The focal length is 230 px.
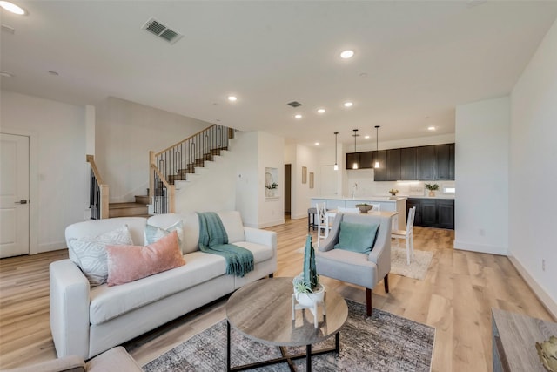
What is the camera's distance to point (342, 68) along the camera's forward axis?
3086 millimetres

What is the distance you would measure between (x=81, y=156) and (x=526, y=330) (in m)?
6.55

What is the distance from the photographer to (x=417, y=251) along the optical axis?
4.41m

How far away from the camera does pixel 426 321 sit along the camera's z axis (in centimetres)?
216

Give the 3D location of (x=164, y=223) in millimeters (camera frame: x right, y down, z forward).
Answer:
(-1245, 410, 2574)

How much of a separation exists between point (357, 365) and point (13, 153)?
19.8ft

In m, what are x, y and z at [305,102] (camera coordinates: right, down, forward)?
(0.51, -1.55, 4.36)

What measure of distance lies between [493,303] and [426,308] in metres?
0.79

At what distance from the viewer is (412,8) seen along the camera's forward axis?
206 cm

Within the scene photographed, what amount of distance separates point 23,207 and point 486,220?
27.6ft

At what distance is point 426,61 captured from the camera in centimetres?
293

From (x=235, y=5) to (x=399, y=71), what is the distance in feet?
7.53

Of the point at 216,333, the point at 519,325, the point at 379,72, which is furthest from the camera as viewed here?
the point at 379,72

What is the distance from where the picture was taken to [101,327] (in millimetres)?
1641

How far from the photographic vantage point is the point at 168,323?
213cm

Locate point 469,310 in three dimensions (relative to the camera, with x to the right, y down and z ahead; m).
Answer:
(1.92, 1.25, 2.36)

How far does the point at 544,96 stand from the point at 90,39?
4947 mm

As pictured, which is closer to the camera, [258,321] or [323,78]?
[258,321]

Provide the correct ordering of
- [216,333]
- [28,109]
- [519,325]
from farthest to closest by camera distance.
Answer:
[28,109] → [216,333] → [519,325]

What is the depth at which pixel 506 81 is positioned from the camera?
11.5 ft

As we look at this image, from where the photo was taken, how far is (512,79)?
3.46 meters

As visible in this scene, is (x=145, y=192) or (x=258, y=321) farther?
(x=145, y=192)
